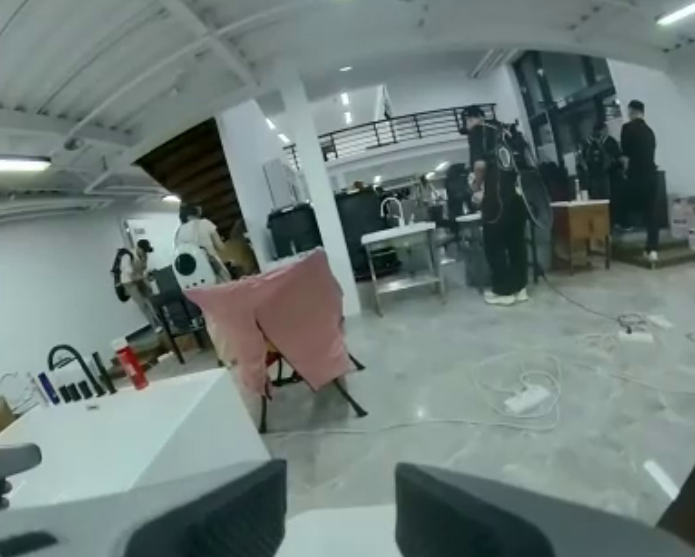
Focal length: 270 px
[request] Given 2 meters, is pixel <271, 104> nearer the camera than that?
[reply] nope
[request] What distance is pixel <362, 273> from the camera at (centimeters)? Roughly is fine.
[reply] around 319 centimeters
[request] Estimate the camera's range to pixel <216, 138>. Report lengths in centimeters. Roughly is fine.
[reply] around 338 centimeters
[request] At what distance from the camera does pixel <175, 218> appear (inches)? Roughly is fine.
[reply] around 214 inches
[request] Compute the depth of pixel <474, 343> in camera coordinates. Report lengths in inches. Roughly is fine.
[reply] around 68 inches
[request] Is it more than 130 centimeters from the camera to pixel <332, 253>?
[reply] yep
